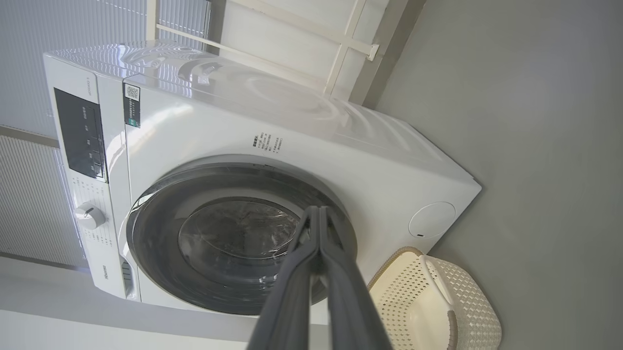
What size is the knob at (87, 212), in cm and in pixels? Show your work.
True span ≈ 5.4 cm
Endpoints: (82, 203), (96, 228)
Apparent span = √((96 − 82)² + (228 − 203)²) = 29 px
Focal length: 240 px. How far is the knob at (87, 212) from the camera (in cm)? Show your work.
Distance from the camera = focal length × true span / apparent span = 240 × 5.4 / 29 = 44.7 cm
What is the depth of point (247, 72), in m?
0.592
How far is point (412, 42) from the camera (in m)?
0.896
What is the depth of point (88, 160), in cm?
40.1
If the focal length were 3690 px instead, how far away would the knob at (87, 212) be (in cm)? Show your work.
Distance from the camera = focal length × true span / apparent span = 3690 × 5.4 / 29 = 687.1 cm
